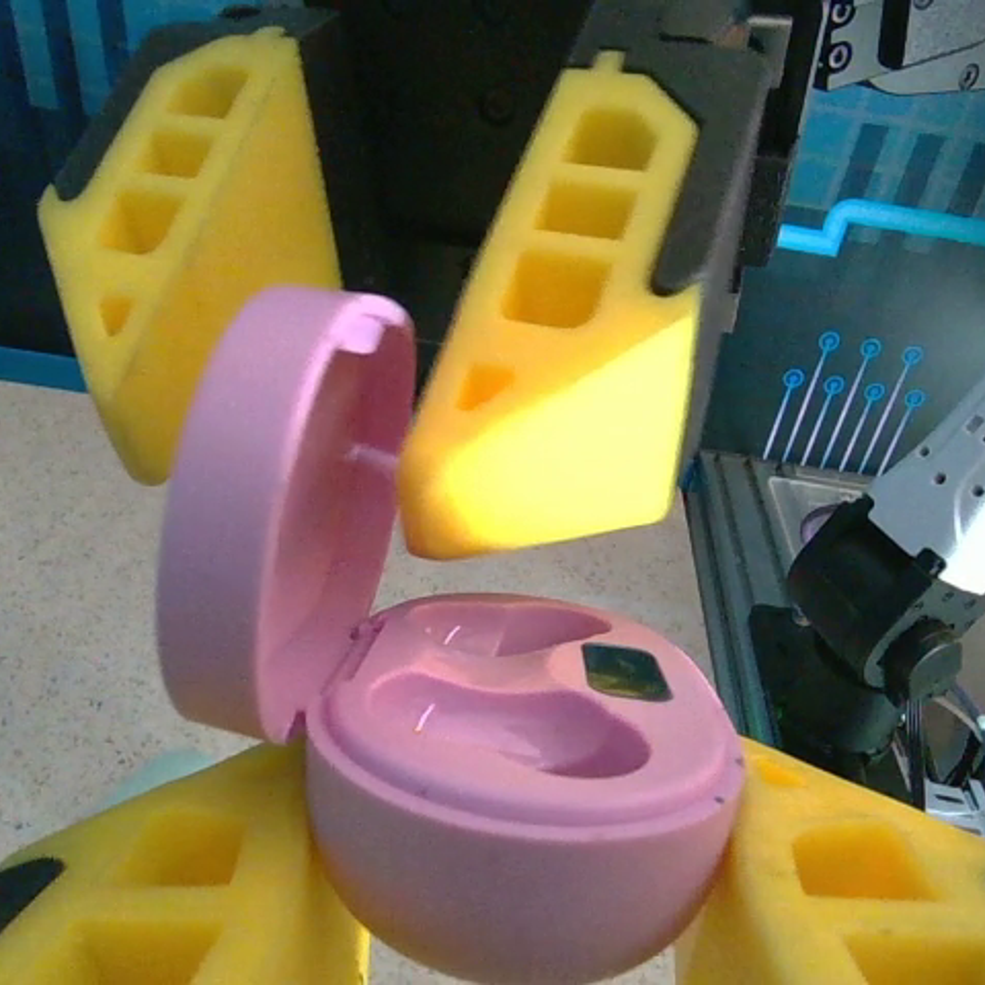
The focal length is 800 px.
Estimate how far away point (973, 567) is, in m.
0.378
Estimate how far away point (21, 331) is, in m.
0.743
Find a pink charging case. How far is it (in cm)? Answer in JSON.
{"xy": [481, 809], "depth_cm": 5.5}
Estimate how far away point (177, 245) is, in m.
0.096
